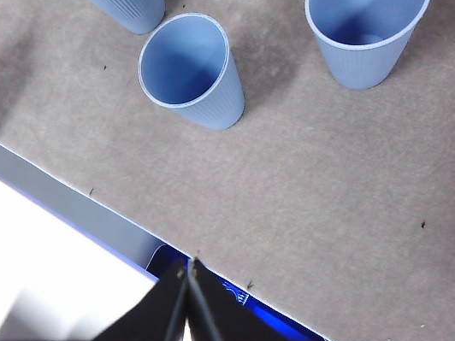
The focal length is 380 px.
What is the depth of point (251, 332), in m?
0.08
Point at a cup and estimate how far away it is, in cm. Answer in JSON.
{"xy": [187, 73], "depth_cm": 39.0}
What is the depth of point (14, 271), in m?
0.50
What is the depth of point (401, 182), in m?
0.35
